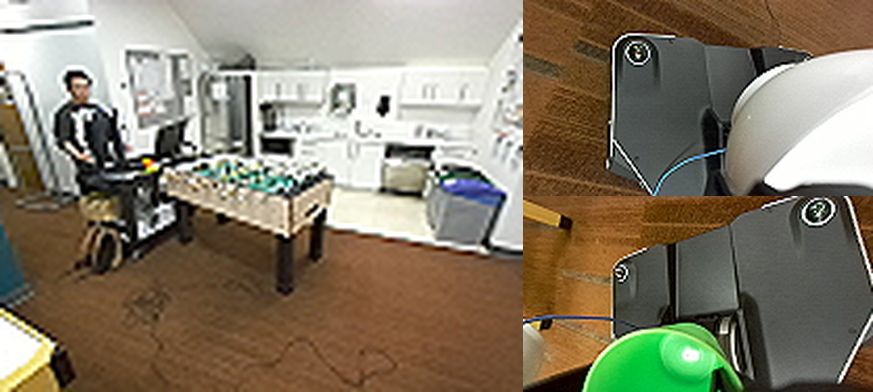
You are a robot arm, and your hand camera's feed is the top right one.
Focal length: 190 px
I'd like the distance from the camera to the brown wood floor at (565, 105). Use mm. roughly 611 millimeters
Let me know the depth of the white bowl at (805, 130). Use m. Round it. roughly 0.14 meters
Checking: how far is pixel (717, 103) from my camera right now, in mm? roughly 484 millimeters
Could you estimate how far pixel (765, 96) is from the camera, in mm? roughly 188 millimeters
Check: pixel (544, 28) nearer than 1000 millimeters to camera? yes
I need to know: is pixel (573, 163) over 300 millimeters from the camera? yes
